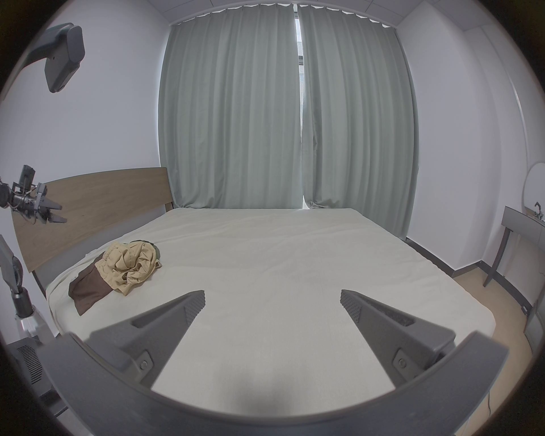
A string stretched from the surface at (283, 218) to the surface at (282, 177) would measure 18.0 inches.
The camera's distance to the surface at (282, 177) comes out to 55.0 inches.
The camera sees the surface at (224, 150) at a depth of 52.6 inches.
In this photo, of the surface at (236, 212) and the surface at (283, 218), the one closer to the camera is the surface at (283, 218).
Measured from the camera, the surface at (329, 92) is 41.5 inches away.
